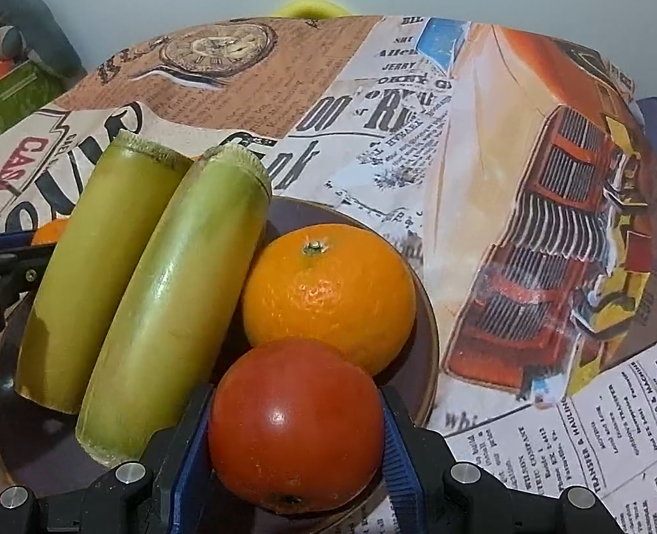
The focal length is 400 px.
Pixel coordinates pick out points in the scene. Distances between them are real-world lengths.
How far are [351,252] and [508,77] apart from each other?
0.267 metres

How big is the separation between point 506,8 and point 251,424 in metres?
1.230

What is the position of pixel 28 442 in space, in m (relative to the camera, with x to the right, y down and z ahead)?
(-0.114, 0.065, 0.112)

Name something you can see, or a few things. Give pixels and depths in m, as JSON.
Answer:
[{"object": "red tomato", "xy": [296, 422], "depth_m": 0.084}, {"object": "newspaper-print cloth", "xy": [598, 388], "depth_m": 0.131}, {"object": "dark brown plate", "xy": [43, 441], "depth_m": 0.116}]

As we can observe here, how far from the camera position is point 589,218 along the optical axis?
0.662 feet

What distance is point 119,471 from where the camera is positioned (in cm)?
6.7

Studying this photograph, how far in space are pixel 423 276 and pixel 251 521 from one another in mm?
124

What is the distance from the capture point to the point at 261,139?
0.292 metres

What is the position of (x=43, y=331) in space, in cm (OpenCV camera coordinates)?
(-10.1, 2.1, 11.7)

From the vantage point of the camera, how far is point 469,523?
0.195 feet

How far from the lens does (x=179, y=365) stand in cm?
10.9

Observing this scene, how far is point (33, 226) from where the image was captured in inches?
9.37

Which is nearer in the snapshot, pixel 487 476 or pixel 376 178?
pixel 487 476

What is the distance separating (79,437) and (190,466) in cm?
5.3

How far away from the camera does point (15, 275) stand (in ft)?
0.363

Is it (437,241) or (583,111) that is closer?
(437,241)

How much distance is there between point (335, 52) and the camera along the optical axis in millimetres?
382
